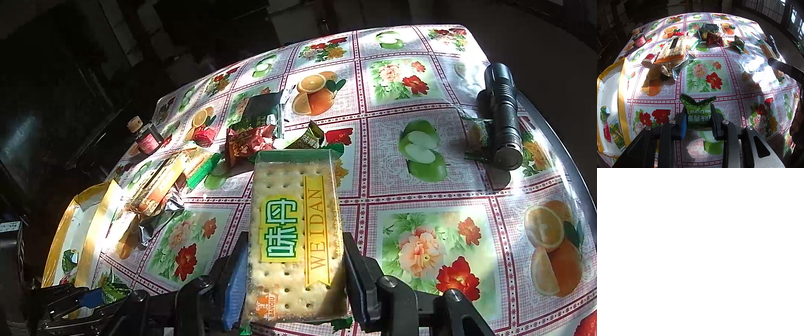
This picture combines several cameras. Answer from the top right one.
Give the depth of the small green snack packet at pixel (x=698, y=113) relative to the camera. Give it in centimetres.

9.2cm

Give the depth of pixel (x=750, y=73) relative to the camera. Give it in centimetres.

18.7cm

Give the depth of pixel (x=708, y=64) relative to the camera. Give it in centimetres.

19.6cm

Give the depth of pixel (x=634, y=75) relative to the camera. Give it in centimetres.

18.4cm

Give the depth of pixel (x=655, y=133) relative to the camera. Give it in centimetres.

6.1cm

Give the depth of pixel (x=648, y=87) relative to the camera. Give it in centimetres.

16.4cm

